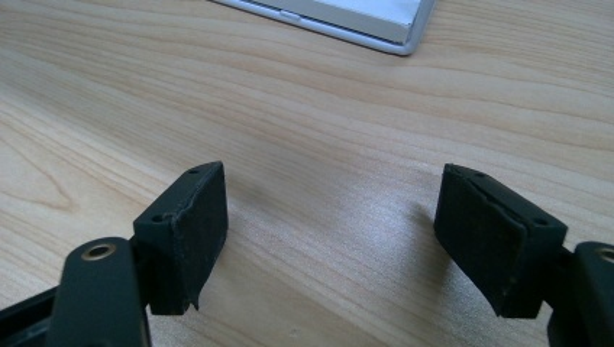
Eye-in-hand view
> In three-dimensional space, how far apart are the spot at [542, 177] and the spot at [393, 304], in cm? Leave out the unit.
7.4
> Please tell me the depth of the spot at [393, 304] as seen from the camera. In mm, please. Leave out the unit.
93
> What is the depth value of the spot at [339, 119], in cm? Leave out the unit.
12.5
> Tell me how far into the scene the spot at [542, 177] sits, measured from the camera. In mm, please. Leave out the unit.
114
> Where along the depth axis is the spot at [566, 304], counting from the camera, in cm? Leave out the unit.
6.1
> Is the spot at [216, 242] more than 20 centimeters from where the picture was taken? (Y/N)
N
